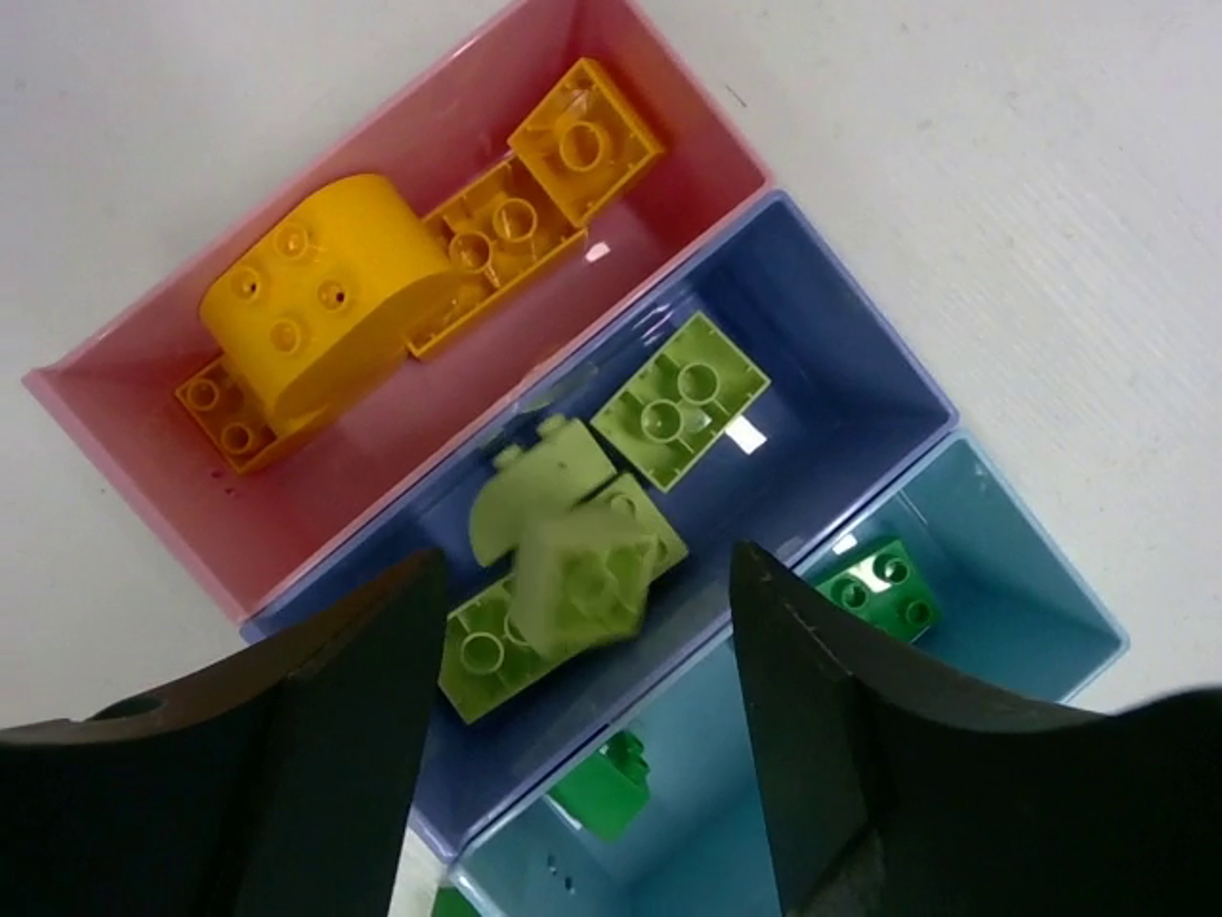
[request] How far is the light blue plastic bin seen at column 1024, row 625 from where the picture was taken? A rough figure will do. Reply in plain English.
[reply] About 0.22 m.
[request] I'm curious how long the lime-green square plastic brick seen at column 697, row 383 is. A rough figure will do. Reply in plain English.
[reply] It comes to about 0.05 m.
[request] How far is the lime-green square plastic brick seen at column 697, row 383 from where the picture was taken? A rough figure will do. Reply in plain English.
[reply] It's roughly 0.23 m from the lens.
